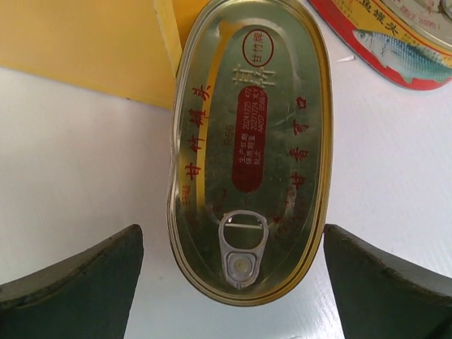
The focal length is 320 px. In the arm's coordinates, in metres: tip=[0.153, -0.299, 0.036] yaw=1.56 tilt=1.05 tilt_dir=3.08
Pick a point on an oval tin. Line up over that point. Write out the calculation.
Oval tin: pixel (251, 145)
Spot straight below the gripper: (232, 234)
Gap right in the image ≈ 0.009 m
Gap up in the image ≈ 0.039 m
Image right, in the arm's axes = (cos(yaw), sin(yaw)) = (cos(1.56), sin(1.56)) = (0.011, 1.000)
Image up, in the arm's axes = (-sin(yaw), cos(yaw)) = (-1.000, 0.011)
Move = gap right × image right + gap up × image up = 0.009 × (0.011, 1.000) + 0.039 × (-1.000, 0.011) = (-0.039, 0.009) m
Goal = tip + move = (0.153, -0.299) + (-0.039, 0.009) = (0.114, -0.290) m
Distance to move = √((-0.039)² + 0.009²) = 0.040 m
Lined up to begin with (within 0.02 m)? 0.040 ≥ 0.02, so no
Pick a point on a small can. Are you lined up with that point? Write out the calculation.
Small can: pixel (419, 42)
Spot straight below the gripper: (232, 234)
Gap right in the image ≈ 0.096 m
Gap up in the image ≈ 0.095 m
Image right, in the arm's axes = (cos(yaw), sin(yaw)) = (cos(1.56), sin(1.56)) = (0.011, 1.000)
Image up, in the arm's axes = (-sin(yaw), cos(yaw)) = (-1.000, 0.011)
Move = gap right × image right + gap up × image up = 0.096 × (0.011, 1.000) + 0.095 × (-1.000, 0.011) = (-0.094, 0.097) m
Goal = tip + move = (0.153, -0.299) + (-0.094, 0.097) = (0.059, -0.202) m
Distance to move = √((-0.094)² + 0.097²) = 0.135 m
Lined up (within 0.02 m)? 0.135 ≥ 0.02, so no
